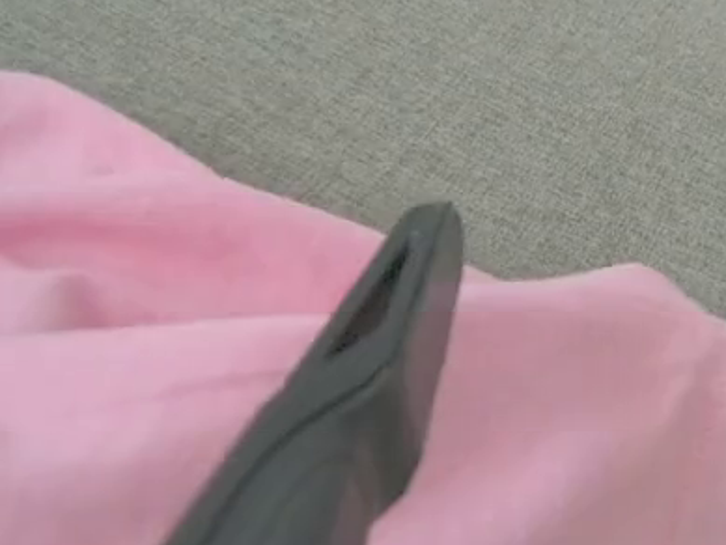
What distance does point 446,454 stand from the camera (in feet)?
0.615

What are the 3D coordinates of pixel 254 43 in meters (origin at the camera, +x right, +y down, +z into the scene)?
(-0.030, -0.063, 0.269)

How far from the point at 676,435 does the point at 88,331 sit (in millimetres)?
118

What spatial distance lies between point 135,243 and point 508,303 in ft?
0.270

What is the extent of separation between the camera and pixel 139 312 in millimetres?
218

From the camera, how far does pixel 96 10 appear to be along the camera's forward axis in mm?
275

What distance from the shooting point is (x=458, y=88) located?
0.258 meters

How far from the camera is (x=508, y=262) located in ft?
0.731

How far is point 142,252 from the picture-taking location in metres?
0.223

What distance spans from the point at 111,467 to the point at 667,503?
0.335 ft

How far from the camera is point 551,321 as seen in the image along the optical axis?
0.196m

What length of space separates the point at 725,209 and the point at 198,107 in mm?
138

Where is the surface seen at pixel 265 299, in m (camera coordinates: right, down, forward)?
(-0.020, 0.005, 0.216)

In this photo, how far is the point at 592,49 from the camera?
0.884 feet

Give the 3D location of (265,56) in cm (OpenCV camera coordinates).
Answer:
(-2.7, -5.9, 26.5)

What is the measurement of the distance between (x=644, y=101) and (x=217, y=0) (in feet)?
0.413

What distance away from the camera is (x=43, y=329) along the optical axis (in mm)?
214
